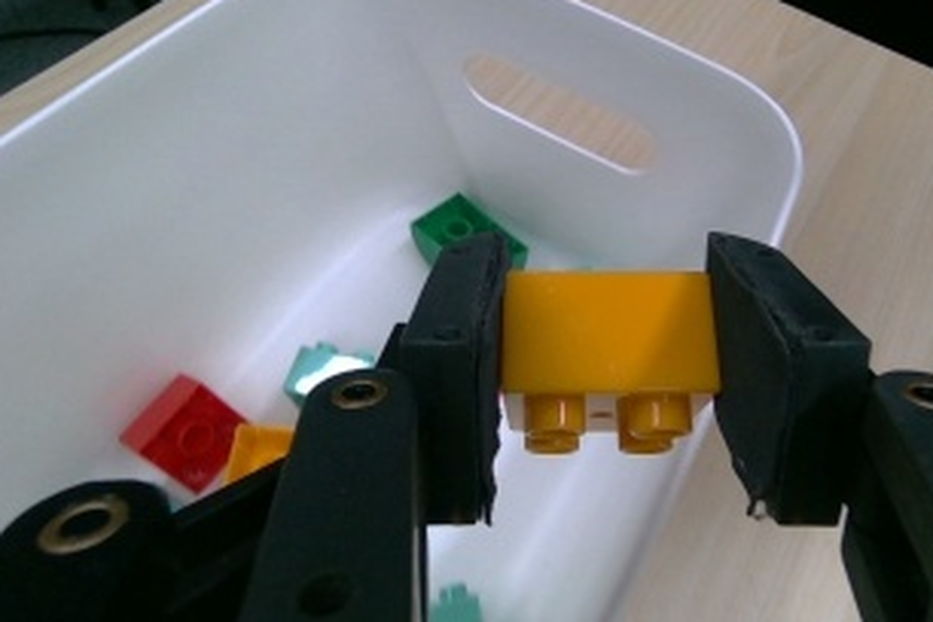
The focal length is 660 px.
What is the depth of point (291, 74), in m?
0.242
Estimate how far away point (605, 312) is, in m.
0.097
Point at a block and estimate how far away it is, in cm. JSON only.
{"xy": [178, 434], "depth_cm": 24.1}
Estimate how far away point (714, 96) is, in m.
0.212
